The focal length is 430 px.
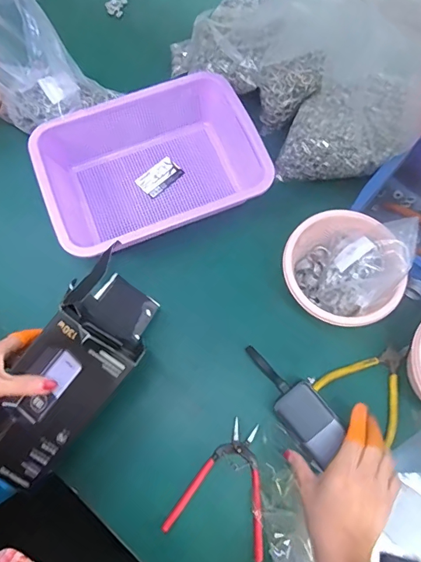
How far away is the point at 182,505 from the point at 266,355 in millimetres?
223

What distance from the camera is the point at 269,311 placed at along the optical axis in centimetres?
64.3

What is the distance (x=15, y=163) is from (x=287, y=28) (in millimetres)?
455

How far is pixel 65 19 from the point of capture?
0.771 meters

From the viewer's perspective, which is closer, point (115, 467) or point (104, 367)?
point (104, 367)

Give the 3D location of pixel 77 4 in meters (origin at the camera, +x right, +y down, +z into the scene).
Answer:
(-0.249, -0.514, 0.792)

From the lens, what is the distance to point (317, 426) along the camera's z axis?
506 mm

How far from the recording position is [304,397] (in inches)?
20.32

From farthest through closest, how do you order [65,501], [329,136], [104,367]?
[65,501], [329,136], [104,367]

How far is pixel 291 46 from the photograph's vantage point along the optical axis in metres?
0.637

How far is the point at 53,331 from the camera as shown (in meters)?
0.450

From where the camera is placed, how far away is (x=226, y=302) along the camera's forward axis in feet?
2.130

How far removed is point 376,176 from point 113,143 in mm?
408

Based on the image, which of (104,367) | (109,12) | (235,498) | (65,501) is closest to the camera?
(104,367)

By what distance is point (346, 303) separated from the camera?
545 millimetres

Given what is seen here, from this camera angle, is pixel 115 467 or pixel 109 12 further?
pixel 109 12

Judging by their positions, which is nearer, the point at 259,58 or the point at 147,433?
the point at 147,433

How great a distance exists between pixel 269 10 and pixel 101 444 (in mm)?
657

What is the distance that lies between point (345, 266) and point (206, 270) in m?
0.209

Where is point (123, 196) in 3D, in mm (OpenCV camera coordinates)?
(-134, -131, 662)

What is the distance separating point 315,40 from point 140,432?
1.999 ft

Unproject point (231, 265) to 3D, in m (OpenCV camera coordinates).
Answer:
(0.033, -0.024, 0.661)

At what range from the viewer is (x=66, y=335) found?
450mm
